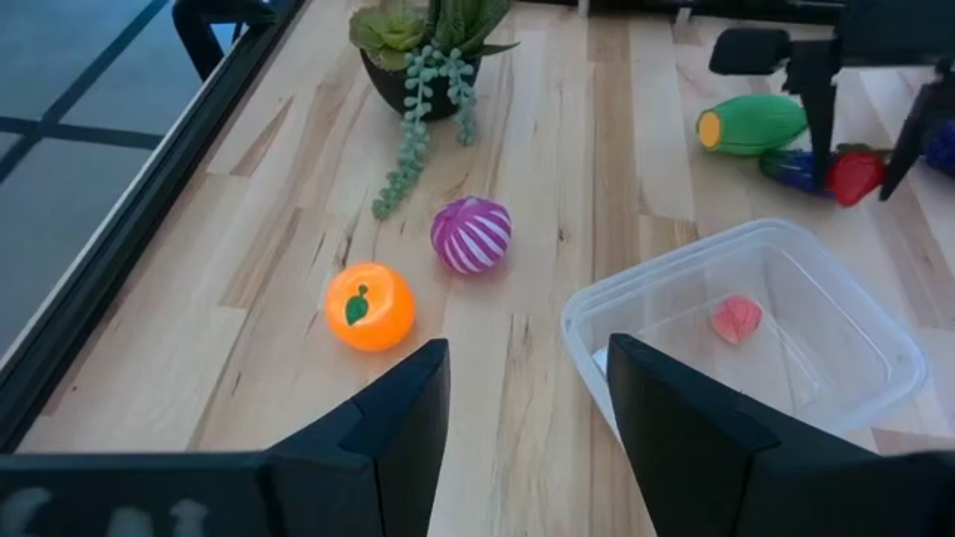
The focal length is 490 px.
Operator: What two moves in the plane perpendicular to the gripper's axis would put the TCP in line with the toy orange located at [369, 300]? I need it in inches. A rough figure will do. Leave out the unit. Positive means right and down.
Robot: (-3, 2)
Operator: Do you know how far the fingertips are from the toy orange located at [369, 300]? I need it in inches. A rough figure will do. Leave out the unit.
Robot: 7
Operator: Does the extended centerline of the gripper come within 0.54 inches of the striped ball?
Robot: No
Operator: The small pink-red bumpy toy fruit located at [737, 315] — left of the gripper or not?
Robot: No
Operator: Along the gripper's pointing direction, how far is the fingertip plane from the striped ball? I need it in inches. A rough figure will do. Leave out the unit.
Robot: 8
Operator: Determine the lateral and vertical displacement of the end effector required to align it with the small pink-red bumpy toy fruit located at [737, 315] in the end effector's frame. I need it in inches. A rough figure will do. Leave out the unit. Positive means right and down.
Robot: (6, 3)
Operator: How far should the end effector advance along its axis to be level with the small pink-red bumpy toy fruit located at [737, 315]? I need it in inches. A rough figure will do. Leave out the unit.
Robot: 7
